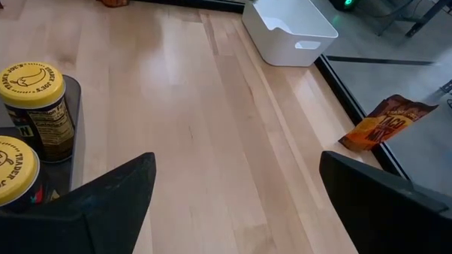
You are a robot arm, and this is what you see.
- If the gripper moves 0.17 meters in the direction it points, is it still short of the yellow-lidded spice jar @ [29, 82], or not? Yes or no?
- no
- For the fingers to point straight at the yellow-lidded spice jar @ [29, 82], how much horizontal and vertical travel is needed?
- The offset is 0.164 meters left and 0.017 meters up.
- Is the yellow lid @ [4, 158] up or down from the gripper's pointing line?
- For pointing at the yellow lid @ [4, 158], the required vertical shift in the gripper's frame is down.
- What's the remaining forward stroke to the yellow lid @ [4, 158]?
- 0.049 meters more.
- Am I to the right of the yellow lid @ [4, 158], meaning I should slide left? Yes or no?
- yes
